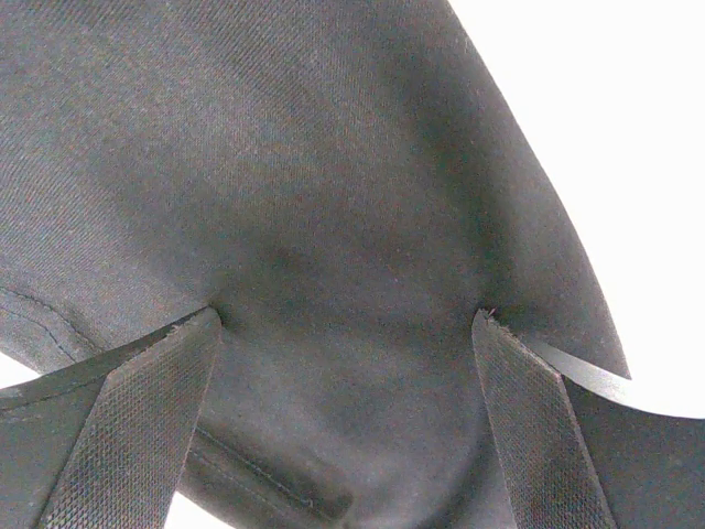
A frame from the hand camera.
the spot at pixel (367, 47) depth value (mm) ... 94
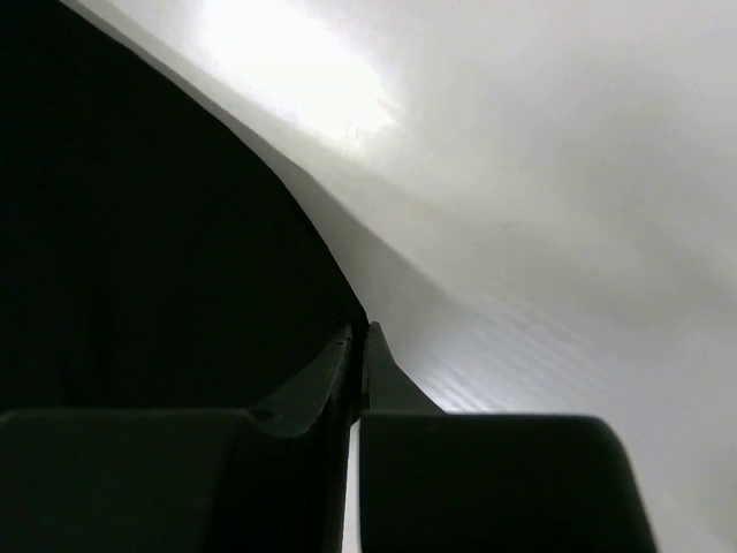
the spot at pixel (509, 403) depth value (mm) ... 194
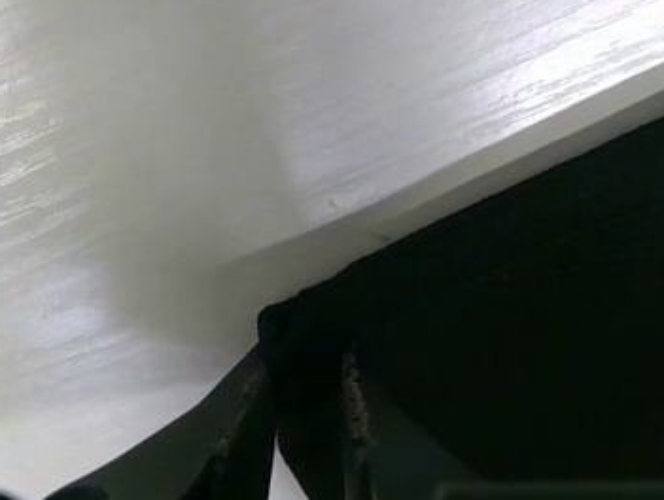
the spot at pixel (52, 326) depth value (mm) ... 136
